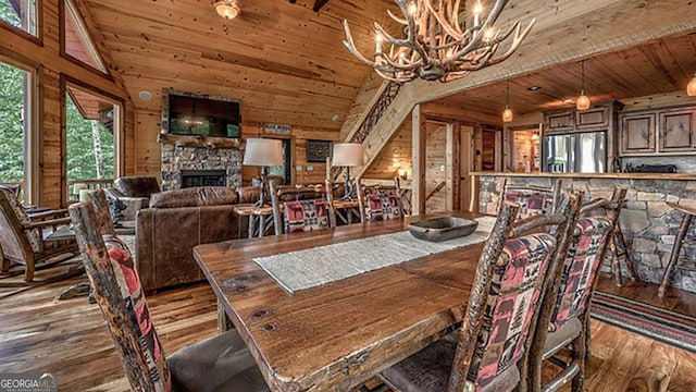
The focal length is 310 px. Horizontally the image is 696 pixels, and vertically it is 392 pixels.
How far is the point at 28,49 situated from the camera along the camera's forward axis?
3.62 m

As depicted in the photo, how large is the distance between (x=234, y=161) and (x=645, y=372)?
23.1 feet

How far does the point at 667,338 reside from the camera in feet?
6.69

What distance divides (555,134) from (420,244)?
5.73m

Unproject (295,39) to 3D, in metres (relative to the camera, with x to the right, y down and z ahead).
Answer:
(-1.03, -3.06, 6.13)

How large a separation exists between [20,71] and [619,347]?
6.24 meters

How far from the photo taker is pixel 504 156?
7.00 m

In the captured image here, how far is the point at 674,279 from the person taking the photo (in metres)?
2.90

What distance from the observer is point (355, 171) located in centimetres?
711

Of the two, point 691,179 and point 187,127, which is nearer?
point 691,179

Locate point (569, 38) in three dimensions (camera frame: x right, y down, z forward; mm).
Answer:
(2218, -1575, 3135)

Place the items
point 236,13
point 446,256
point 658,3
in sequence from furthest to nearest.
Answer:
point 236,13 → point 658,3 → point 446,256

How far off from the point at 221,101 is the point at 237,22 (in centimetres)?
180

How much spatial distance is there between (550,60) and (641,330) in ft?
8.59

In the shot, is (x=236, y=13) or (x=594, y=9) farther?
(x=236, y=13)

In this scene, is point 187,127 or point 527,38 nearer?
point 527,38

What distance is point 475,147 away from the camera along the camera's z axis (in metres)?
6.50

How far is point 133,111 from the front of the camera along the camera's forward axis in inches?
244

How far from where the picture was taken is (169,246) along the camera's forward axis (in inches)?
111

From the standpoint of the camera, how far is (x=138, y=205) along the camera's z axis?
4641 mm

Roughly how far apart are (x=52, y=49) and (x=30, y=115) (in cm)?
97

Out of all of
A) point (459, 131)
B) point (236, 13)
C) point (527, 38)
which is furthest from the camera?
point (459, 131)

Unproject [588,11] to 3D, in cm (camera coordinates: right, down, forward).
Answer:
(231, -177, 301)
